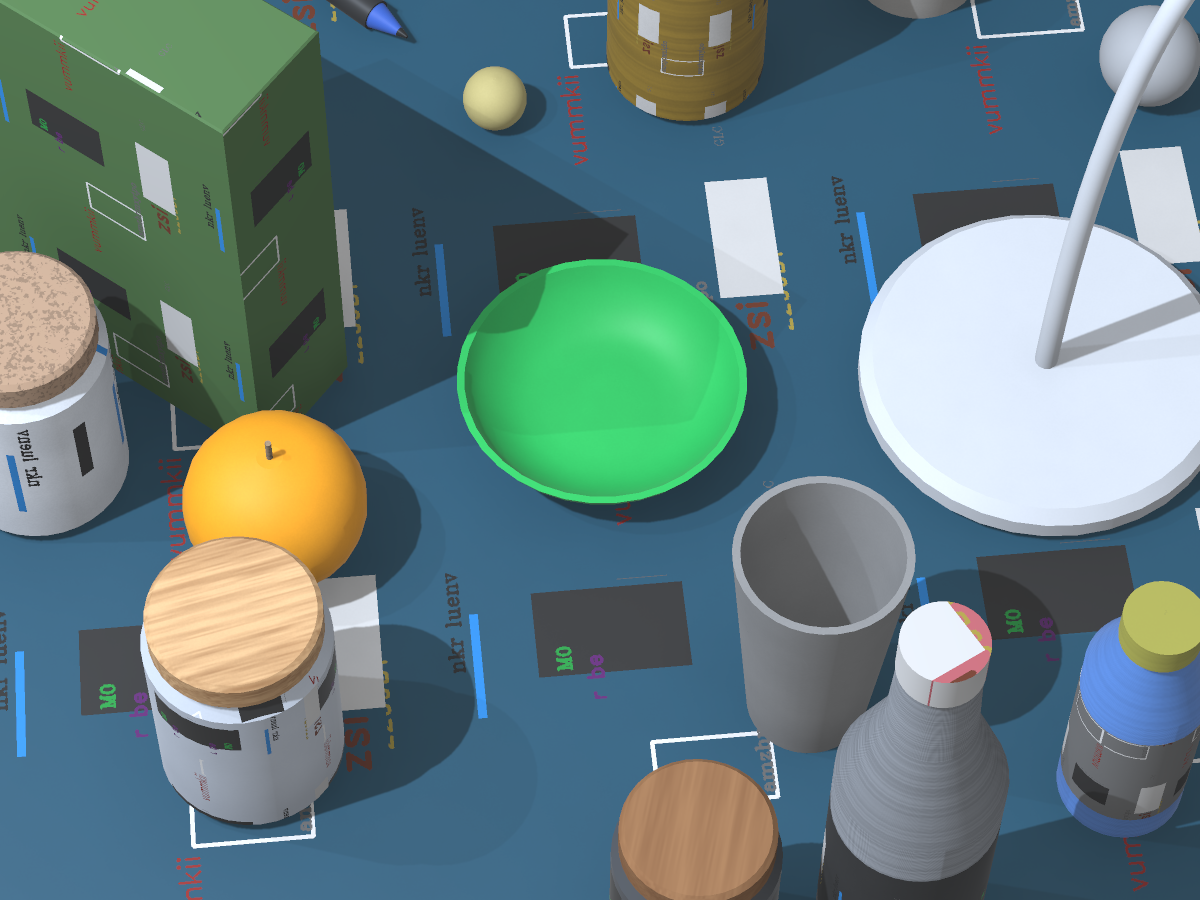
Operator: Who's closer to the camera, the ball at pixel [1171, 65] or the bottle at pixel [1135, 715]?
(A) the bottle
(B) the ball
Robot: (A) the bottle
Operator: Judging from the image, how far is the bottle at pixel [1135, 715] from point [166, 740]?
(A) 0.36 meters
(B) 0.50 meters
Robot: (A) 0.36 meters
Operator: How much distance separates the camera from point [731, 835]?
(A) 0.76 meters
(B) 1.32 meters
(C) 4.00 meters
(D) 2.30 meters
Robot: (B) 1.32 meters
